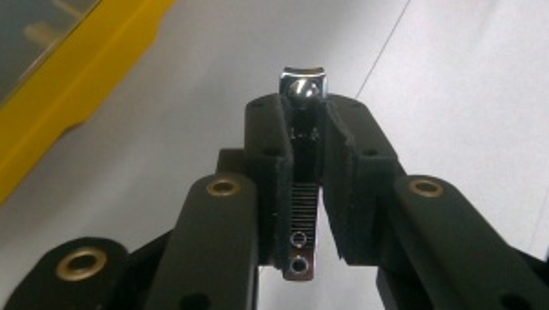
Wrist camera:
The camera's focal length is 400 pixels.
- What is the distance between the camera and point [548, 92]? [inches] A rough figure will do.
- Approximately 7 in.
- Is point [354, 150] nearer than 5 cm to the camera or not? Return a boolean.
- False
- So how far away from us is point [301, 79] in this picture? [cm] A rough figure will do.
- Approximately 11 cm.
